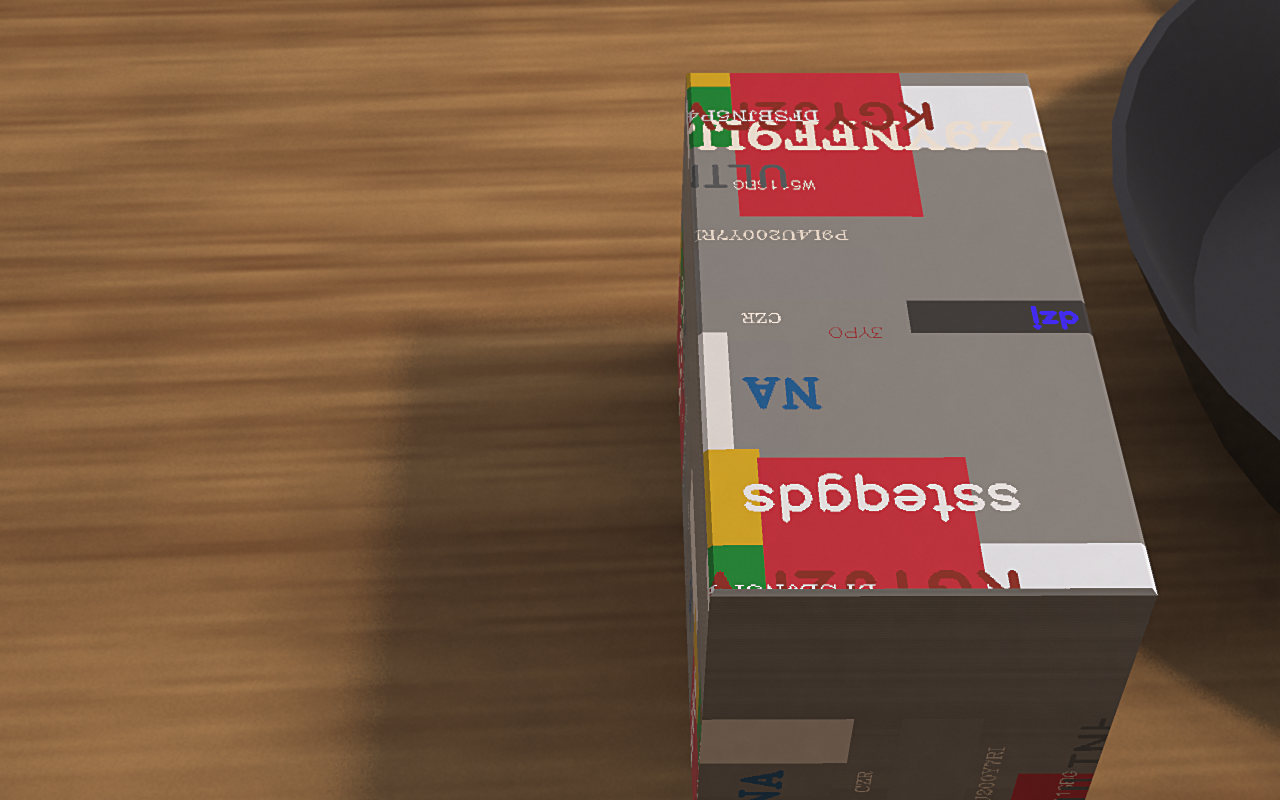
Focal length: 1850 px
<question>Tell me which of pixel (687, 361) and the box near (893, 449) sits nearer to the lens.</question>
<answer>The box near (893, 449).</answer>
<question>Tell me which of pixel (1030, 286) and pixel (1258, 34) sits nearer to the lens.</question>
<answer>Pixel (1030, 286).</answer>
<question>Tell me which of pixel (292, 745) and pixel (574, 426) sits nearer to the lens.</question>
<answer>Pixel (292, 745).</answer>
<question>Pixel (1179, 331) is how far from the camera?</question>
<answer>36.3 cm.</answer>
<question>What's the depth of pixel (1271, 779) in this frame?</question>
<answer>34.6 cm.</answer>
